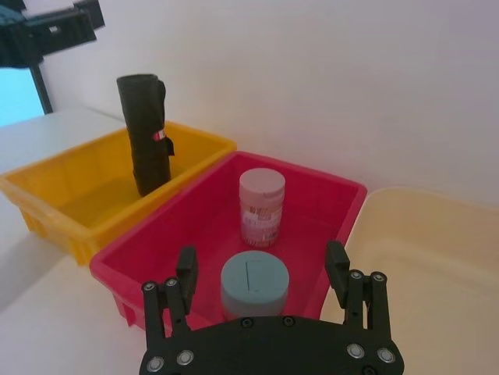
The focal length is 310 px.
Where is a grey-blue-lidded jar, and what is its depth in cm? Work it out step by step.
Pixel: (255, 276)
Edge pixels: (222, 286), (288, 280)
Size in pixels = √((288 - 222)² + (286 - 280)²) = 66 px
Real size ≈ 4.7 cm
Depth = focal length × real size / size in pixels = 310 × 4.7 / 66 = 22.1 cm
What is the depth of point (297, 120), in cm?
44.7
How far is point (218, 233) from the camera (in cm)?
37.4
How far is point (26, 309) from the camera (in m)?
0.29
